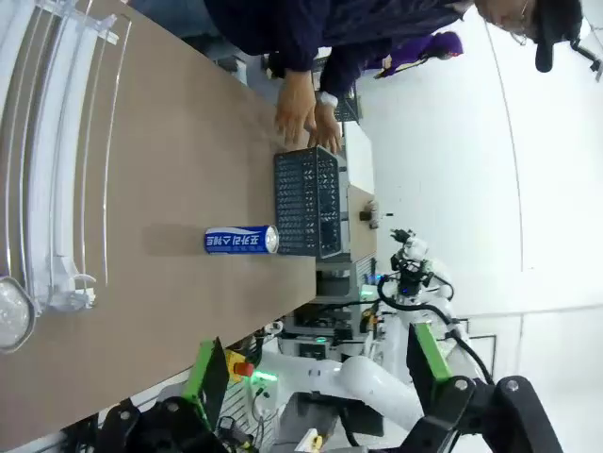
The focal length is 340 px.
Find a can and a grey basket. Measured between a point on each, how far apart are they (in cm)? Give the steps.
Can: pixel (229, 240), depth: about 60.4 cm
Grey basket: pixel (306, 174), depth: about 86.7 cm
Offset across the image: about 22.2 cm
Depth offset = 86.7 - 60.4 = 26.3 cm
Total distance = sqrt(offset across the image^2 + depth offset^2) = sqrt(22.2^2 + 26.3^2) = 34.4 cm
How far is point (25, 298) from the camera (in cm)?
18.4
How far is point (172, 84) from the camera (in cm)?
52.2
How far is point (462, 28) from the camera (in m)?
3.76
